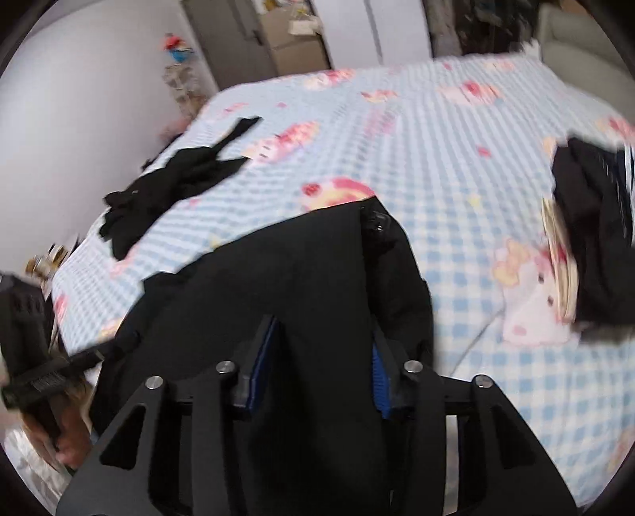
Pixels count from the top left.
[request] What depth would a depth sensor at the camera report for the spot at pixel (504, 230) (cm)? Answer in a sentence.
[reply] The spot at pixel (504, 230) lies at roughly 24.4 centimeters from the camera.
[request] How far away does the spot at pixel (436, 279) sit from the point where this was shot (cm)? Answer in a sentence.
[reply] The z-distance from the camera to the spot at pixel (436, 279) is 24.0 centimeters.
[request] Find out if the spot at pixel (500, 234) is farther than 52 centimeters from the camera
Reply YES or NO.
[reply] NO
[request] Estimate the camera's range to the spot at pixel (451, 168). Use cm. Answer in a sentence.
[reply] The distance from the camera to the spot at pixel (451, 168) is 33.7 centimeters.
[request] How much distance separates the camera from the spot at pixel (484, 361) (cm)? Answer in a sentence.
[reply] The estimated depth of the spot at pixel (484, 361) from the camera is 17.2 centimeters.
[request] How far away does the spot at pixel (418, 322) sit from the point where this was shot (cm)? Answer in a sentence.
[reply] From the viewpoint of this photo, the spot at pixel (418, 322) is 15.2 centimeters away.
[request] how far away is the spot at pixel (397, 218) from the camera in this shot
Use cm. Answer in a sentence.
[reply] The spot at pixel (397, 218) has a depth from the camera of 30.5 centimeters.
